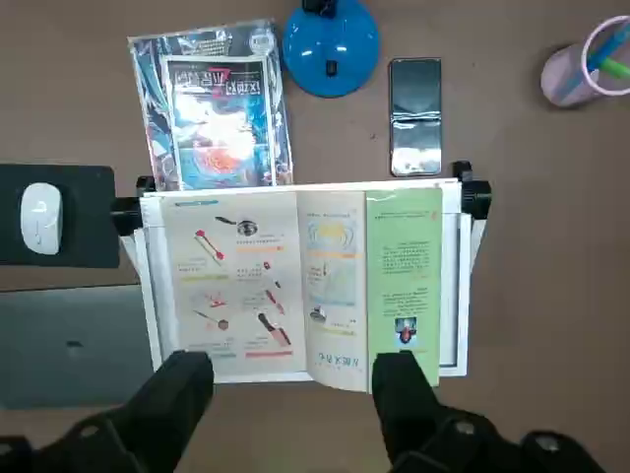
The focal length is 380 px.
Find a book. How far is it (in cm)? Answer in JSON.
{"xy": [311, 281], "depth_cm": 46.1}
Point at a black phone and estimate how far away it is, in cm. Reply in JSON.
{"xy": [414, 78], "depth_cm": 54.8}
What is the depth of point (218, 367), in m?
0.50
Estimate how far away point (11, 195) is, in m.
0.59
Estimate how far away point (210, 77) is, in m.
0.53
